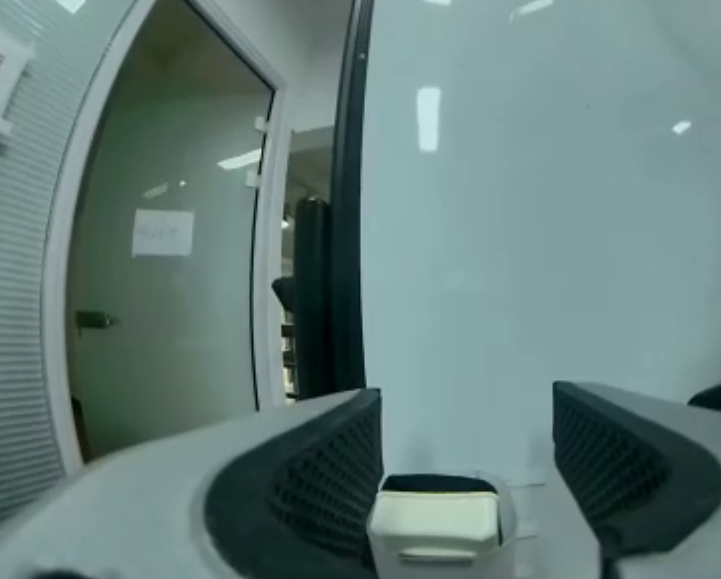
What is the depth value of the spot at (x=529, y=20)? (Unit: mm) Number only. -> 154
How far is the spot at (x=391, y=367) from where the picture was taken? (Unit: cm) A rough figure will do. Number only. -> 18
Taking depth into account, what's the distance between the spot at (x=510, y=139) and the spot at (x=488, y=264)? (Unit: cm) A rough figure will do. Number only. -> 9
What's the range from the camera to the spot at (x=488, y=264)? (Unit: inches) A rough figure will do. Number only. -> 7
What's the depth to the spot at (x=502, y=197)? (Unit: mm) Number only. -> 163
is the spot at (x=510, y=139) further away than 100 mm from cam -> Yes.
